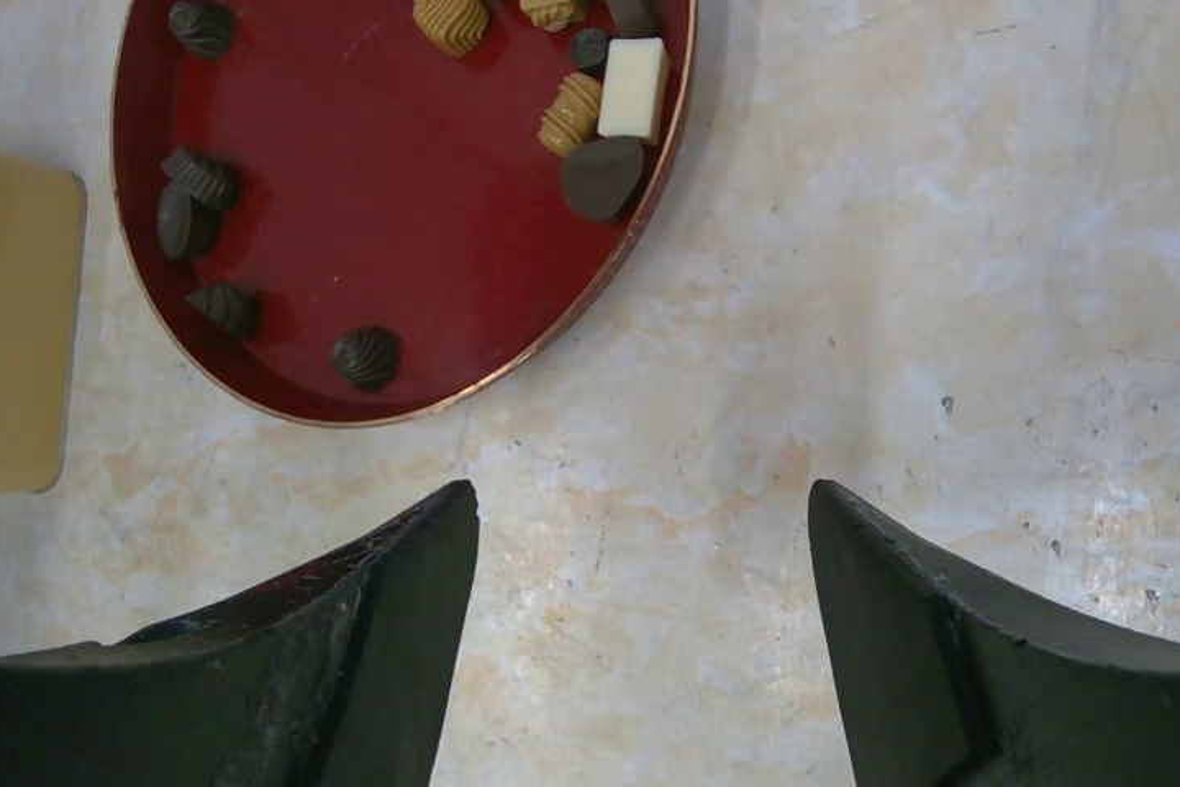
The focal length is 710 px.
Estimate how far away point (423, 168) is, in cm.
31.2
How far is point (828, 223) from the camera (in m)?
0.255
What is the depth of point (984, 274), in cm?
23.7
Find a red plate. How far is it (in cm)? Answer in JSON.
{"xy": [403, 228], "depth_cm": 31.5}
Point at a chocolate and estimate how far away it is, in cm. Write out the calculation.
Location: (602, 171)
Edges: (603, 140), (603, 220)
Size in pixels = 220 - 140 = 80 px
True size: about 3.1 cm
Depth = focal length * true size / size in pixels = 710 * 3.1 / 80 = 27.5 cm
